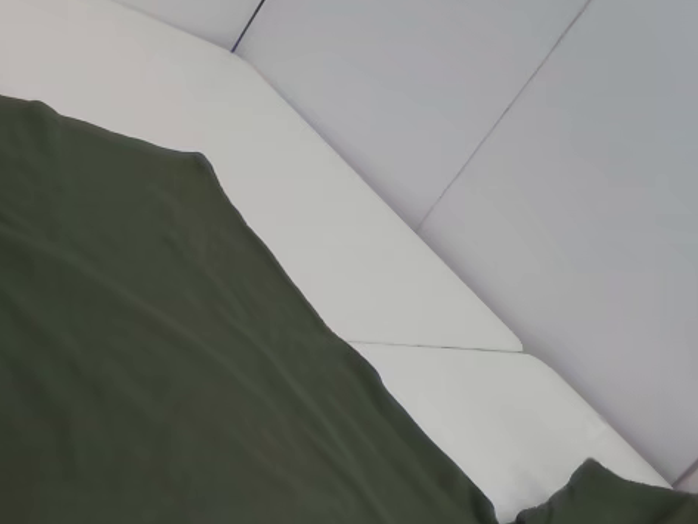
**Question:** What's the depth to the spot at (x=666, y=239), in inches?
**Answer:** I'd estimate 32.9 inches.

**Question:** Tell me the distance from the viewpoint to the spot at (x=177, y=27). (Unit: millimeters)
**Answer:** It's roughly 1083 millimeters from the lens.

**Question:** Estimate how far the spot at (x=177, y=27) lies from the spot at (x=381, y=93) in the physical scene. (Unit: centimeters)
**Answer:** Roughly 26.5 centimeters.

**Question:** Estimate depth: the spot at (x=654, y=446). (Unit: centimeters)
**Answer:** Somewhere near 83.7 centimeters.

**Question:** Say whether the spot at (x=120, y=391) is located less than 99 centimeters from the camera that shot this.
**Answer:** Yes

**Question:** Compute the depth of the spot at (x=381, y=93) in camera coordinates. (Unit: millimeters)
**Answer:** Its depth is about 1036 millimeters.

